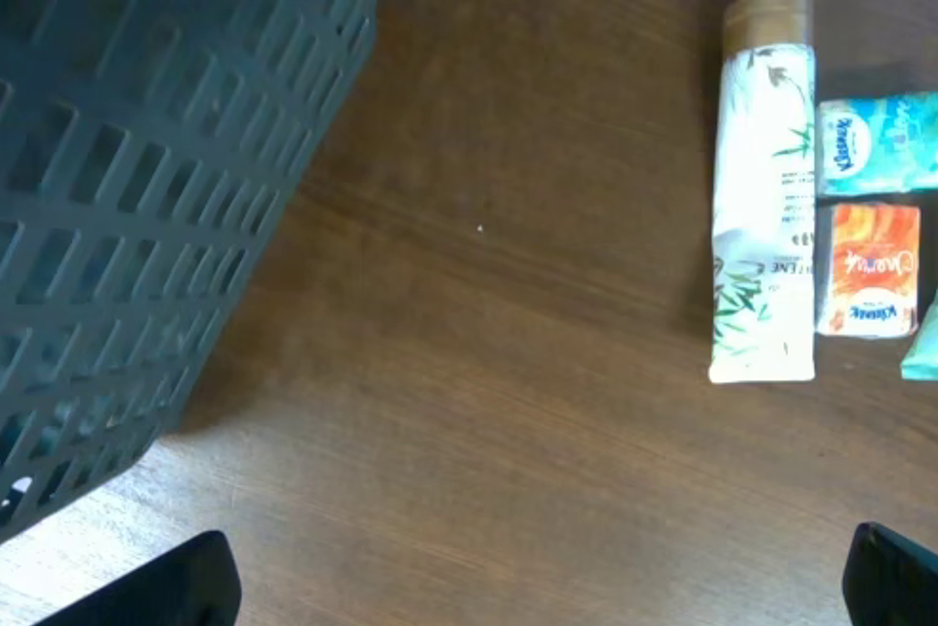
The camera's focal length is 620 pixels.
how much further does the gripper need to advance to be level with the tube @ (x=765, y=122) 0.277m ahead.
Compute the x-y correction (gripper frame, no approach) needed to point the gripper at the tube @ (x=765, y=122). It's 0.116m to the right and 0.033m up in the gripper's frame.
